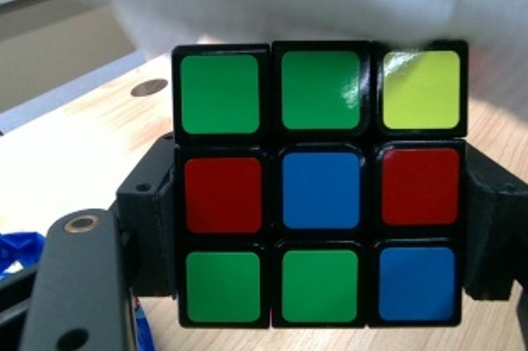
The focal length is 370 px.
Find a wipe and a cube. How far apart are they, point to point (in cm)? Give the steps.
Wipe: pixel (350, 2), depth ~ 7.7 cm
Cube: pixel (320, 187), depth ~ 7.5 cm
Gap across the image ~ 3.9 cm
Depth gap = 7.7 - 7.5 = 0.2 cm
Straight-line distance = sqrt(gap across the image**2 + depth gap**2) = sqrt(3.9**2 + 0.2**2) = 3.9 cm
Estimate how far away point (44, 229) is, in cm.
27.9
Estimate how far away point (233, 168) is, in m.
0.075
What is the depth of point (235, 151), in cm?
7.4
